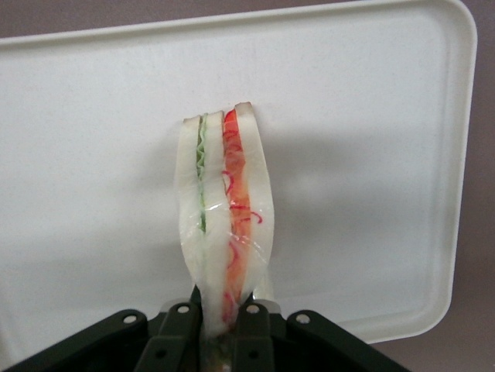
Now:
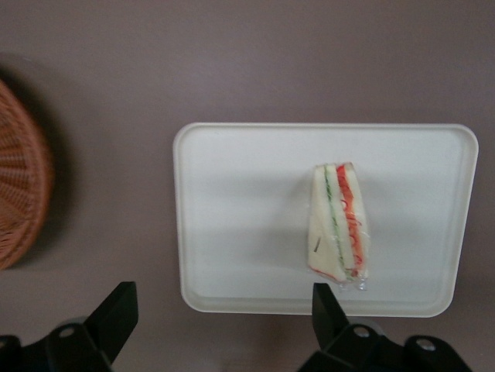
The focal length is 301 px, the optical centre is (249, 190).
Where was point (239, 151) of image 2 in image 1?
[29, 106]
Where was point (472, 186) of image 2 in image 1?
[469, 112]
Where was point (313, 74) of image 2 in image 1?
out of view
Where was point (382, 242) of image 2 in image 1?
[330, 233]
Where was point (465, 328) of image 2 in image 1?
[472, 336]
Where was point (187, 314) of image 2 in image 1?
out of view
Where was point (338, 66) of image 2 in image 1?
out of view
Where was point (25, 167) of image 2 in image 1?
out of view
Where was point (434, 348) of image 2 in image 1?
on the gripper
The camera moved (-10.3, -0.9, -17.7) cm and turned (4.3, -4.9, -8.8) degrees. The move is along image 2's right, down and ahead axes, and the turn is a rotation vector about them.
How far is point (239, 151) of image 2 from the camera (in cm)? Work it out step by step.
Match in image 1: (29, 106)
Lens distortion: small
Without the rotation = (29, 106) rotated by (-4.3, 4.9, 8.8) degrees = (82, 105)
Parallax in x = 82 - 239 = -157 px
Pixels from centre = 82 - 249 = -167 px
Depth = (focal length × move right - pixels from centre × move ahead) / parallax = (301 × (-10.3) - (-167) × (-17.7)) / (-157) = (-3100.3 - 2955.9) / (-157) = -6056.2 / (-157) = 38.6 cm
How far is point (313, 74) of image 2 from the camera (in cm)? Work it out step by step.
Match in image 1: out of view, so can't triangulate
Estimated depth ≈ 36.4 cm
